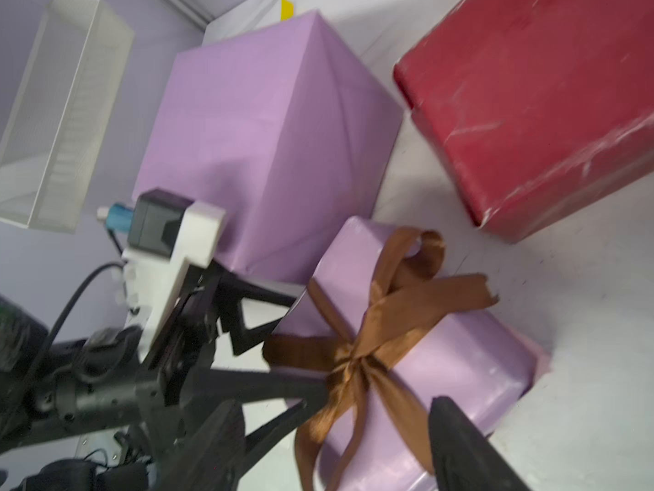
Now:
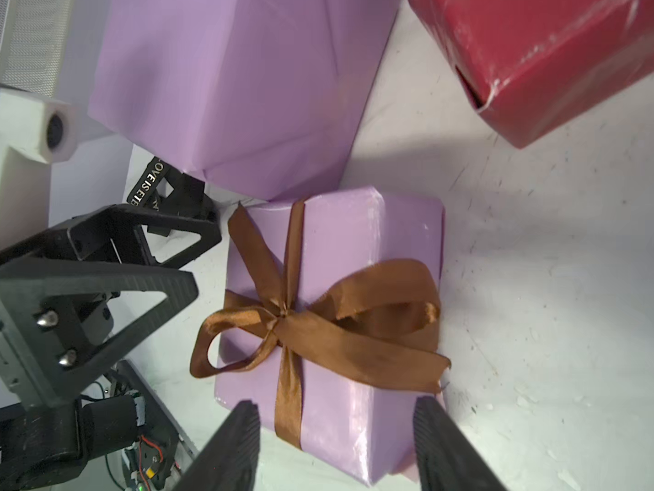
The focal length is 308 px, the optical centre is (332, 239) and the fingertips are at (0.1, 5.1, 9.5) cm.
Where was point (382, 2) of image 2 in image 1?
[389, 117]
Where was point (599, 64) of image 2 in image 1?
[568, 196]
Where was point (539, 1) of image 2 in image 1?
[517, 154]
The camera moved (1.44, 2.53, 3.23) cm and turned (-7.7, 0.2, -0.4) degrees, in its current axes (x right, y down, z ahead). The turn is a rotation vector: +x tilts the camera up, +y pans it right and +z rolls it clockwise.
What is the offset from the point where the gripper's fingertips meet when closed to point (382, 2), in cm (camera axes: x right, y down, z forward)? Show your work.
In image 1: (389, 117)
Lens distortion: small, but non-square pixels can throw off triangulation
Depth by eye ≈ 22.7 cm
Right of the camera ≈ 3.7 cm
Down from the camera ≈ -16.3 cm
Offset = (right, down, depth) - fingertips = (3.7, -16.3, 22.7) - (0.1, 5.1, 9.5) = (3.6, -21.4, 13.2) cm
Between the fingers? no
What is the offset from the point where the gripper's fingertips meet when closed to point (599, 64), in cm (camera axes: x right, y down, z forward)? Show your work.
In image 1: (568, 196)
Lens distortion: small, but non-square pixels can throw off triangulation
Depth by eye ≈ 12.7 cm
Right of the camera ≈ 11.1 cm
Down from the camera ≈ -6.7 cm
Offset = (right, down, depth) - fingertips = (11.1, -6.7, 12.7) - (0.1, 5.1, 9.5) = (11.0, -11.8, 3.2) cm
Between the fingers? no
